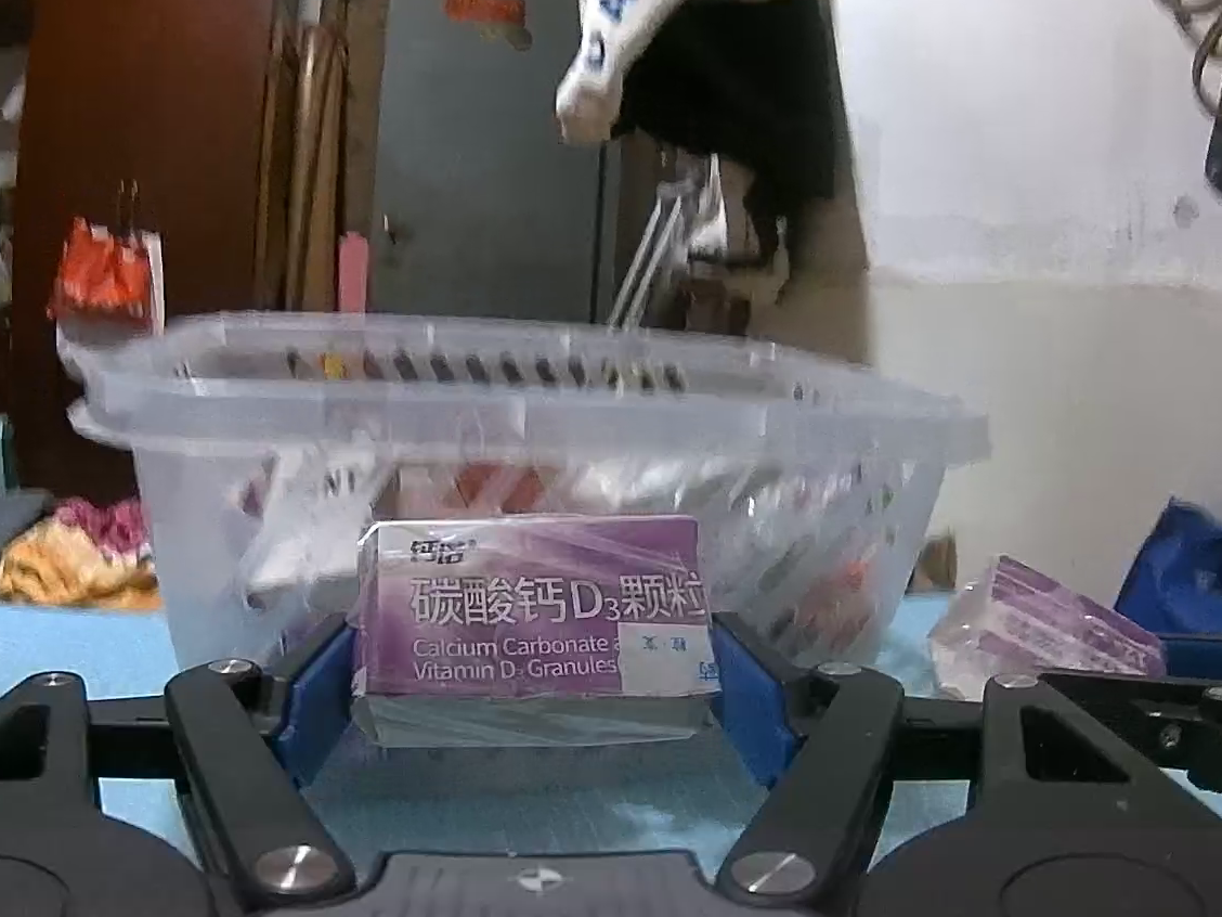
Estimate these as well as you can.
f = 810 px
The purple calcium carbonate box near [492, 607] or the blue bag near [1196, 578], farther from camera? The blue bag is further.
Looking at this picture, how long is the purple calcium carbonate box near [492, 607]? Somewhere around 6.1 centimeters.
